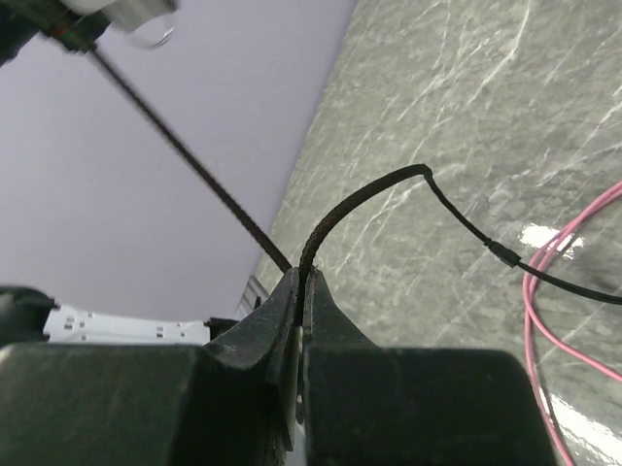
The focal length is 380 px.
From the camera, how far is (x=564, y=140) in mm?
336

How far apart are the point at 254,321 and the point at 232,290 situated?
0.800 metres

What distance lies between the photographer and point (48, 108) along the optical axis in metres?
0.644

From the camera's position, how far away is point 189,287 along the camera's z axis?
0.822 metres

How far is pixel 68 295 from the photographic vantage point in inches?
28.60

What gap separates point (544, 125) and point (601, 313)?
0.179 meters

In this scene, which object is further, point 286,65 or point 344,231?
point 286,65

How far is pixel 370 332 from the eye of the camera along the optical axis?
0.480m

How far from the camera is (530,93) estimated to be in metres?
0.380

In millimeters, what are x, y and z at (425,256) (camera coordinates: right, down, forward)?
(123, 30, 439)

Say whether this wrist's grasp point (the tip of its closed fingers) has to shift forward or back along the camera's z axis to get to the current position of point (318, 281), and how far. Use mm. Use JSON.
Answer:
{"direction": "back", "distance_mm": 22}

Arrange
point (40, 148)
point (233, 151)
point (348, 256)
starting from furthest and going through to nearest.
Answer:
point (233, 151), point (40, 148), point (348, 256)

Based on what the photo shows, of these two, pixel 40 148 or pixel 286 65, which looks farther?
pixel 286 65

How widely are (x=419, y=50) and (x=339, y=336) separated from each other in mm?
580

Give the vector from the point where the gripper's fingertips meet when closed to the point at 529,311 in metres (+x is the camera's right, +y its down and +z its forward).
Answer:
(0.180, 0.048, 0.165)

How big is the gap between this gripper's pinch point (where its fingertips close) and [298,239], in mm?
575

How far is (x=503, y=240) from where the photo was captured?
1.179 ft

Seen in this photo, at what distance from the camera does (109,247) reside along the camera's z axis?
0.737 metres

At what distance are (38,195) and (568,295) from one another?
792 mm

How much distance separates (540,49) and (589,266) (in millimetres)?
232

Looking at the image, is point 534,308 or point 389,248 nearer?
point 534,308

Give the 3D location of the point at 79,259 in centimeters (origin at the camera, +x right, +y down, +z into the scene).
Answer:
(-45.4, 5.4, 72.0)

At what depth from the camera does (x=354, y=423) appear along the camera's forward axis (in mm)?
30

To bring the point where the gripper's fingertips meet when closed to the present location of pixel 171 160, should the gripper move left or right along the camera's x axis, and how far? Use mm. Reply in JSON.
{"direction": "left", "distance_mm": 282}

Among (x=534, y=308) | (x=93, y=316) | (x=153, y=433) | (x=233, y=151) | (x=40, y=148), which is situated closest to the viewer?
(x=153, y=433)

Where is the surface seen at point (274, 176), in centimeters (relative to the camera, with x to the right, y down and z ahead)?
(-9.6, -12.0, 84.0)

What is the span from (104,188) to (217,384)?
78.1 centimetres
